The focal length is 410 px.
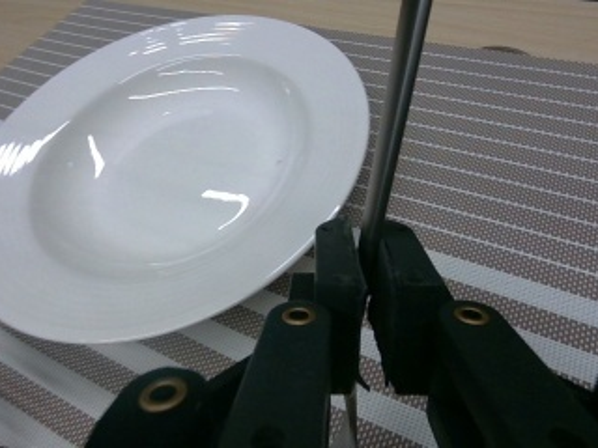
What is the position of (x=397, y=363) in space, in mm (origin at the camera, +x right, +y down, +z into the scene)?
(19, 27, 76)

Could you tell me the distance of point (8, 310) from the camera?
0.566 feet

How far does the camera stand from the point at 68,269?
19.3 centimetres

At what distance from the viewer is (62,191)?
0.232m

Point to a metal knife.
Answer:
[397, 111]

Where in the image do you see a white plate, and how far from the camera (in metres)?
(152, 168), 0.240 metres

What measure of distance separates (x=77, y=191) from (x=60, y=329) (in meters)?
0.099

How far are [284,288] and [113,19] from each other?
309 millimetres

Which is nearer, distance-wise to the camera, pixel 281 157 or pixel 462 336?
pixel 462 336

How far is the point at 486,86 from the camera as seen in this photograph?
0.768ft

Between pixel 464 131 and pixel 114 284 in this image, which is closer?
pixel 114 284

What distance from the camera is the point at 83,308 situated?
0.560ft

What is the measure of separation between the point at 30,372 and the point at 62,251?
0.189ft

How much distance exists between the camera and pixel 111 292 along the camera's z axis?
177mm

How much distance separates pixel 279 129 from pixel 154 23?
0.196 meters

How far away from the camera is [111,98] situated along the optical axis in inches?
10.14

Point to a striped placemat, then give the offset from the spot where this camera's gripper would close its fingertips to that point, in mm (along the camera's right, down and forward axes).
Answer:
(526, 140), offset (105, -51, 96)

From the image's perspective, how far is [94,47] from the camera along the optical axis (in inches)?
13.40

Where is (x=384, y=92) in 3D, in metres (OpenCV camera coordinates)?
(0.053, -0.082, 0.249)

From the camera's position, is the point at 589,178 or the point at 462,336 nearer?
the point at 462,336
